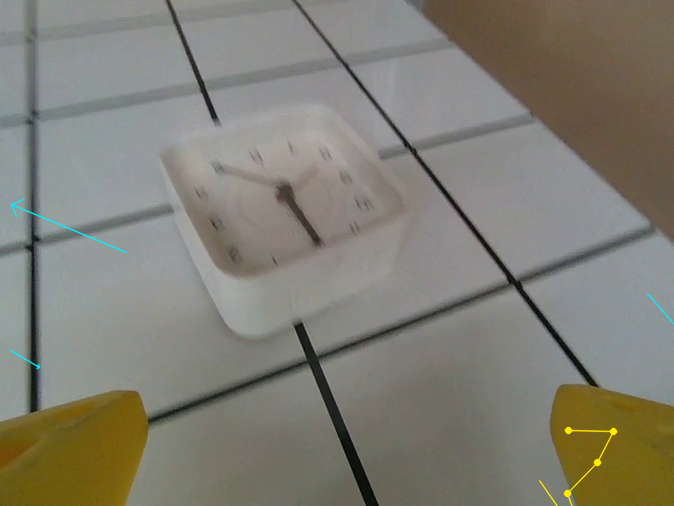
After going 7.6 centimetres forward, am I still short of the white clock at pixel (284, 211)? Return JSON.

{"estimate": true}

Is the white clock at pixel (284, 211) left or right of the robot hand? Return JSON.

{"estimate": "left"}

